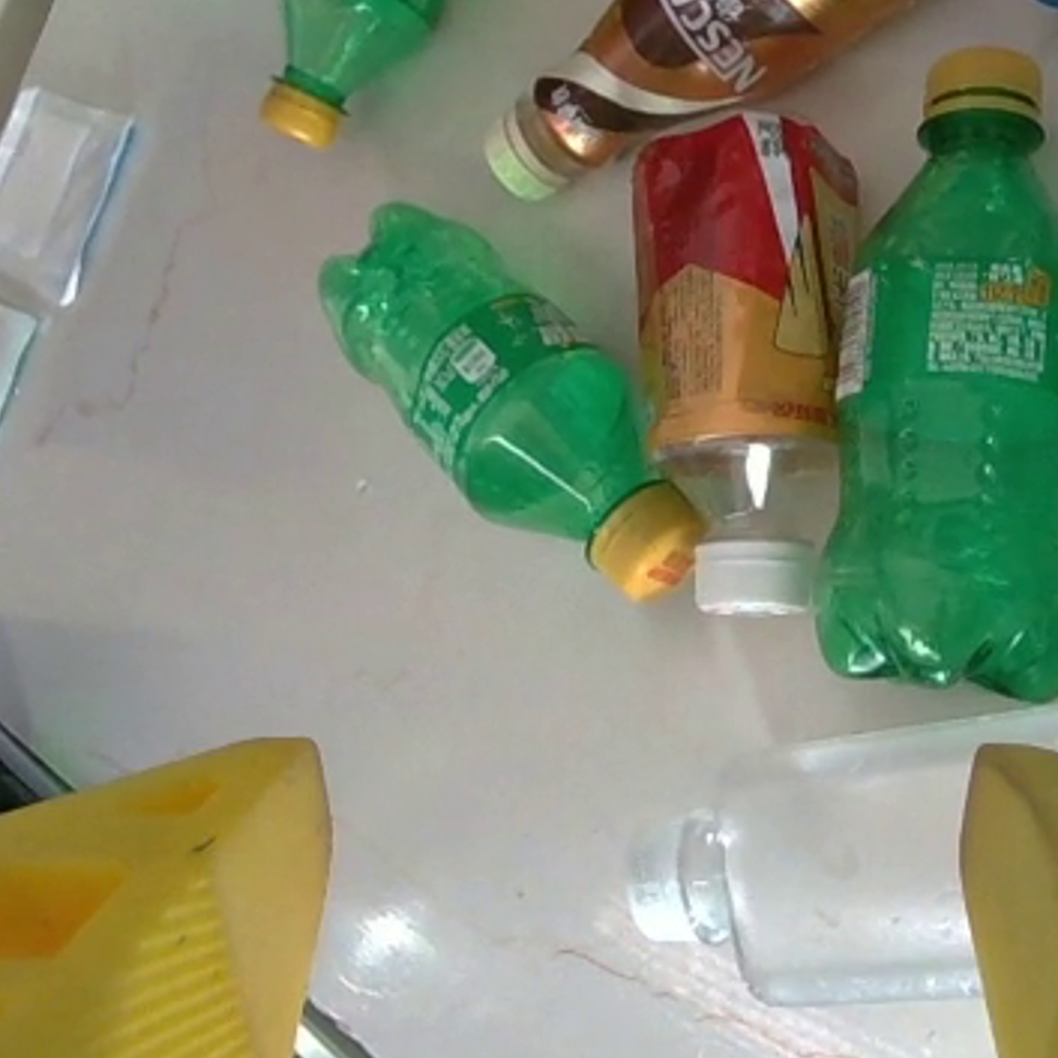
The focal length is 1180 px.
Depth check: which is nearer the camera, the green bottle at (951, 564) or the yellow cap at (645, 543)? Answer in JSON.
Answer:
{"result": "green bottle"}
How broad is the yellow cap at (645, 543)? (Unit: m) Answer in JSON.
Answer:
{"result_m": 0.029}
